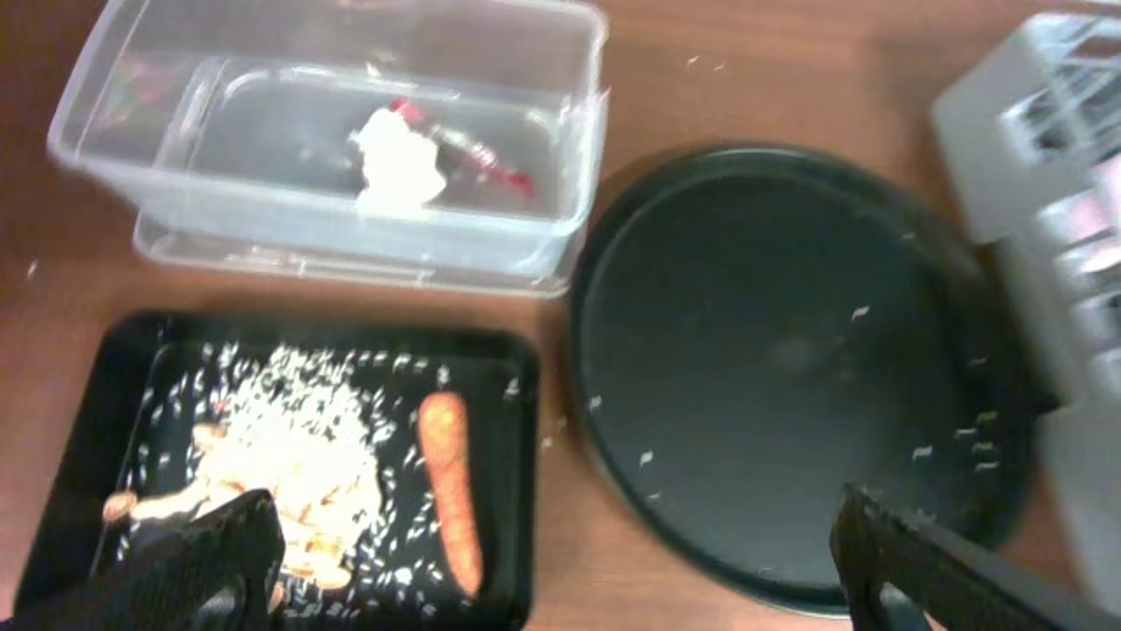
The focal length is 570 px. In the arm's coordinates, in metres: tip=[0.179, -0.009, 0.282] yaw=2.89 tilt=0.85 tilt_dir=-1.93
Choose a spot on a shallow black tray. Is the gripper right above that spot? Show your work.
Shallow black tray: pixel (153, 344)
Going straight down, the gripper lands at: (504, 540)
Error right in the picture ≈ -0.237 m
Error up in the picture ≈ 0.118 m
Picture right, in the arm's axes = (cos(yaw), sin(yaw)) = (cos(2.89), sin(2.89)) = (-0.969, 0.249)
Picture up, in the arm's axes = (-sin(yaw), cos(yaw)) = (-0.249, -0.969)
Move = error right × picture right + error up × picture up = -0.237 × (-0.969, 0.249) + 0.118 × (-0.249, -0.969) = (0.200, -0.173) m
Target = tip + move = (0.179, -0.009) + (0.200, -0.173) = (0.379, -0.182) m
Length of the move = √(0.200² + (-0.173)²) = 0.264 m
Lined up (within 0.02 m)? 0.264 ≥ 0.02, so no
